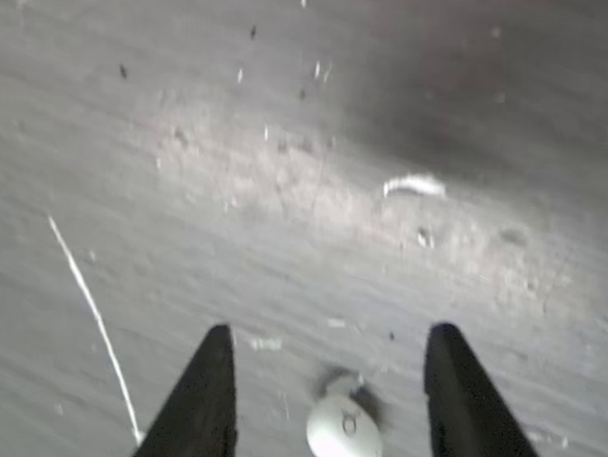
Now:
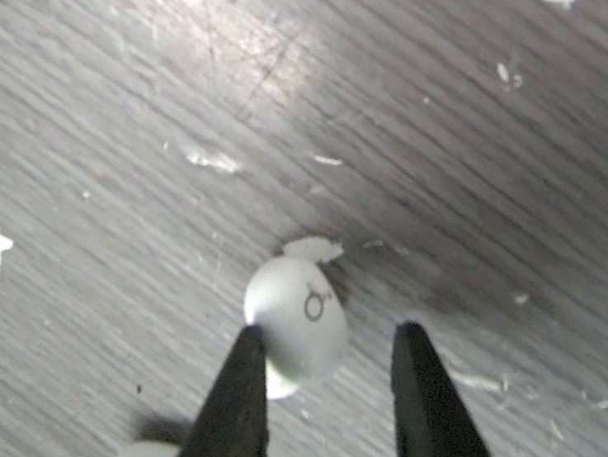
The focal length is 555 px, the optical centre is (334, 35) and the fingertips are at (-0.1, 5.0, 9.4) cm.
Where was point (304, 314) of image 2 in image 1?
[344, 431]
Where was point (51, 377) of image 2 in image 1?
out of view
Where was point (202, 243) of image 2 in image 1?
[273, 401]
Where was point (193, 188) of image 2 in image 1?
[259, 365]
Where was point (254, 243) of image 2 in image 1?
[306, 392]
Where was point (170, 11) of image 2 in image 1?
[218, 256]
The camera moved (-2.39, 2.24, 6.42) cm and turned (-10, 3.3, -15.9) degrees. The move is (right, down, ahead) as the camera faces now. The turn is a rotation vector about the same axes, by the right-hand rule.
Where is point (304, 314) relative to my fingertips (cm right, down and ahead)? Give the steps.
Match in image 1: (344, 431)
Lens distortion: small, but non-square pixels can throw off triangulation
Depth ≈ 9.5 cm
Right of the camera ≈ -0.5 cm
Down from the camera ≈ 4.5 cm
Offset = (right, down, depth) - fingertips = (-0.5, 4.5, 9.5) - (-0.1, 5.0, 9.4) = (-0.4, -0.5, 0.1) cm
Would closing now pinch that exact spot? yes
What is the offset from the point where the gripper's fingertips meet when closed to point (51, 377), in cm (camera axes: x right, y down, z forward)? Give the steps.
Match in image 1: out of view, so can't triangulate
Depth ≈ 12.8 cm
Right of the camera ≈ -6.5 cm
Down from the camera ≈ 7.4 cm
Offset = (right, down, depth) - fingertips = (-6.5, 7.4, 12.8) - (-0.1, 5.0, 9.4) = (-6.4, 2.4, 3.4) cm
Would closing now pinch that exact spot? no
